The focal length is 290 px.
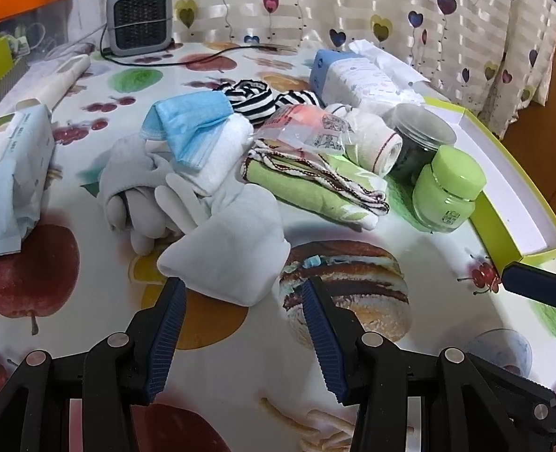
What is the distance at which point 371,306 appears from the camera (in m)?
0.18

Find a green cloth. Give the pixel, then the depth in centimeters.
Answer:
(309, 186), 20.6 centimeters

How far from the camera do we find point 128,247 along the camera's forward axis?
0.578ft

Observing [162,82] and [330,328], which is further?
[162,82]

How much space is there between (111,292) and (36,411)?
12.3cm

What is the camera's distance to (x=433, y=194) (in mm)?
213

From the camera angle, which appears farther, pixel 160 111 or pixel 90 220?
pixel 90 220

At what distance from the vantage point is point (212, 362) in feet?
0.47

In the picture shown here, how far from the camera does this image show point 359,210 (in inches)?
7.86

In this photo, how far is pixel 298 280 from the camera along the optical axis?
18.4 cm

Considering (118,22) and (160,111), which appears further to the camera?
(118,22)

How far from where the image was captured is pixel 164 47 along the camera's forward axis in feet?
1.41

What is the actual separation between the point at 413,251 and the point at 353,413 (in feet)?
0.44

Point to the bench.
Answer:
(98, 293)

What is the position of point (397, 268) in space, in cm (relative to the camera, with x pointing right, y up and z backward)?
(8.9, -3.2, -20.2)

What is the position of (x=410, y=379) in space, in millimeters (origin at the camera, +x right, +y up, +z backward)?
(39, -44, -69)

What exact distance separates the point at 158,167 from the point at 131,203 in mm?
33

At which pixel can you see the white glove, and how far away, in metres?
(229, 252), 0.146 metres

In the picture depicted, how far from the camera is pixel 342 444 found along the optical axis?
121mm

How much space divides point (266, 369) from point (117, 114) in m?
0.30
